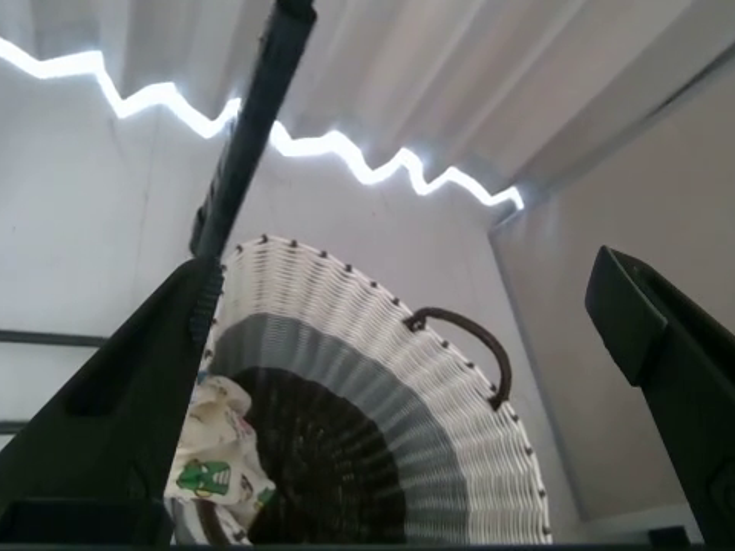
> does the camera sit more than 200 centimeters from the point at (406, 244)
No
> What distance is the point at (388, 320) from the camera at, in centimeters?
About 61.0 centimeters
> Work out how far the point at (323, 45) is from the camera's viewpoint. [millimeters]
About 1076 millimeters
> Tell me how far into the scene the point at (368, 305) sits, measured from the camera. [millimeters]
About 613 millimeters
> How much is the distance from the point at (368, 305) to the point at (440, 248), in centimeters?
About 75.7 centimeters
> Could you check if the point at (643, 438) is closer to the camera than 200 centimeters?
Yes
